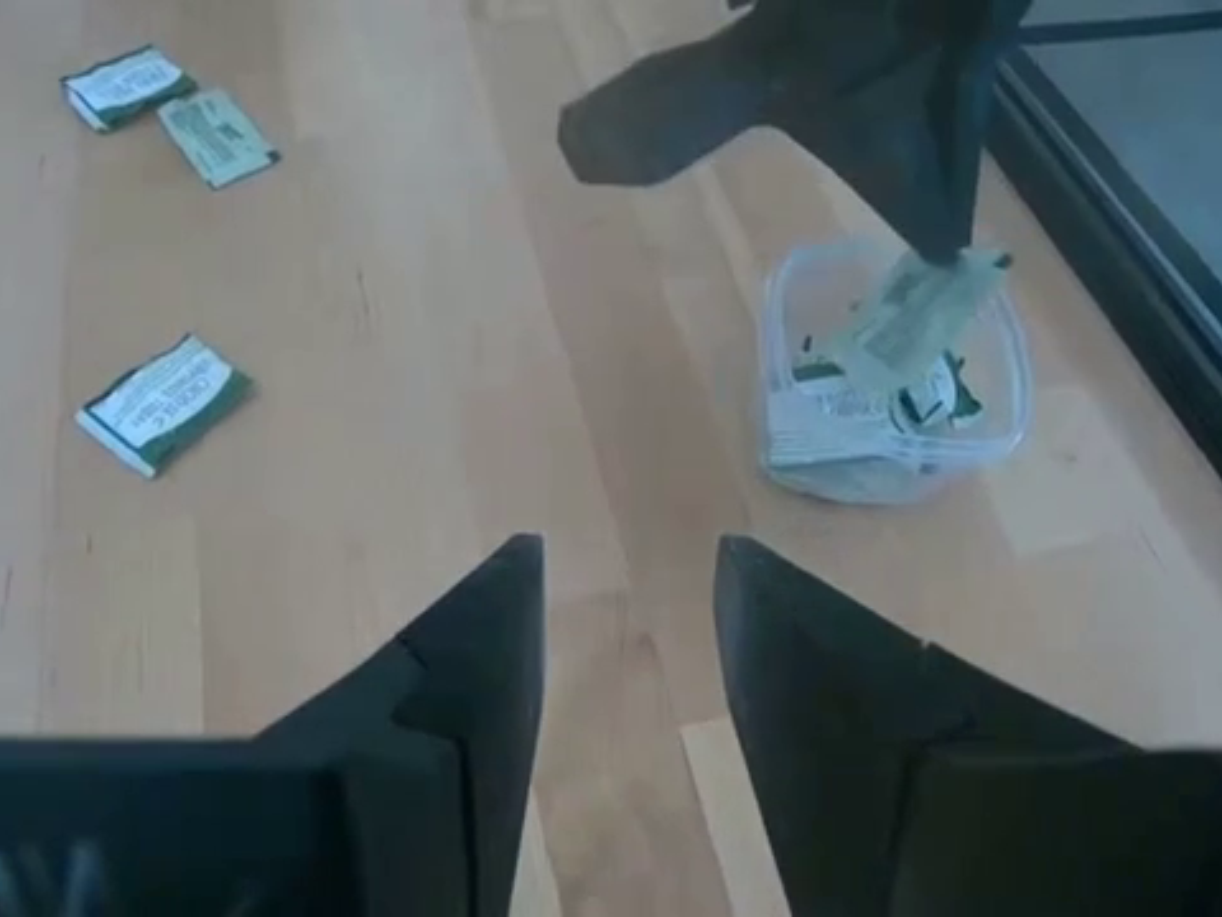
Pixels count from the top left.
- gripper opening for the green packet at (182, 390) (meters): 0.05
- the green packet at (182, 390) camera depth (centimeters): 30
